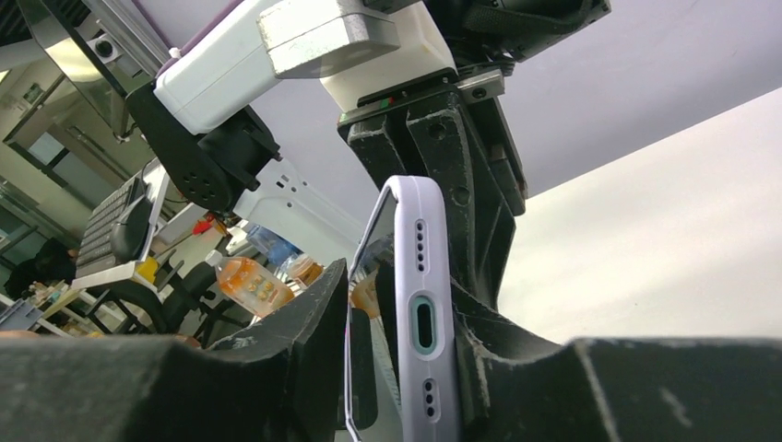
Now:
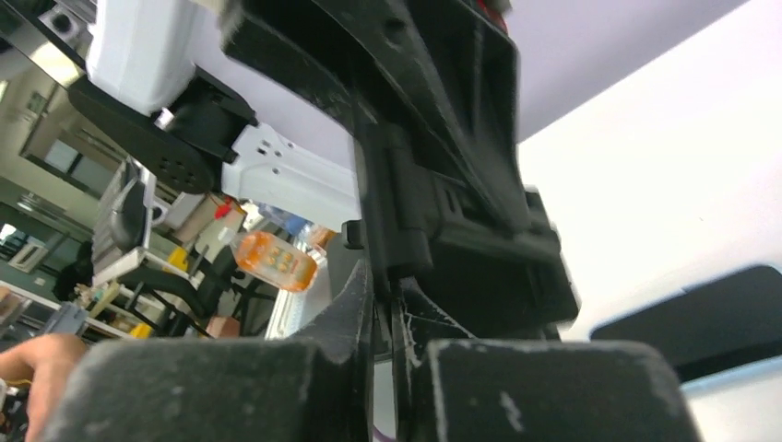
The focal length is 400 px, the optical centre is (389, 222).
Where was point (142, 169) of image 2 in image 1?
[151, 185]
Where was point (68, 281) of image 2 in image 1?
[24, 277]
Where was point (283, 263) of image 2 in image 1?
[263, 292]
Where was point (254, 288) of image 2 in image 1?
[222, 311]
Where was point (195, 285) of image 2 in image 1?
[161, 300]
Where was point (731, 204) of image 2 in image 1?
[661, 295]
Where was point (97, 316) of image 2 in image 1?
[48, 318]
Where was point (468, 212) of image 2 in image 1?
moved
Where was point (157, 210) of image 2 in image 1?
[156, 226]
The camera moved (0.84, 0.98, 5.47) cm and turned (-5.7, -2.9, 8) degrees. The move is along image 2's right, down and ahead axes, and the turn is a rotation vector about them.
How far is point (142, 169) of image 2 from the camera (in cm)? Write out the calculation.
Same point in image 1: (151, 185)
Lens distortion: small
With the camera's turn undone = (151, 185) rotated by (5.7, 2.9, -8) degrees = (170, 178)
Shift in x = 170 - 142 = 28 px
Pixels from centre = 170 - 389 = -219 px
Depth = (focal length × move right - pixels from centre × move ahead) / shift = (400 × 0.84 - (-219) × 5.47) / 28 = (336 - (-1197.93)) / 28 = 1533.93 / 28 = 54.8 cm
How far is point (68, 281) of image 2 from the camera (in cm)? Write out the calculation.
Same point in image 1: (24, 277)
Lens distortion: small
With the camera's turn undone = (24, 277) rotated by (5.7, 2.9, -8) degrees = (72, 281)
Shift in x = 72 - 68 = 4 px, too small to triangulate
Depth ≈ 522.3 cm
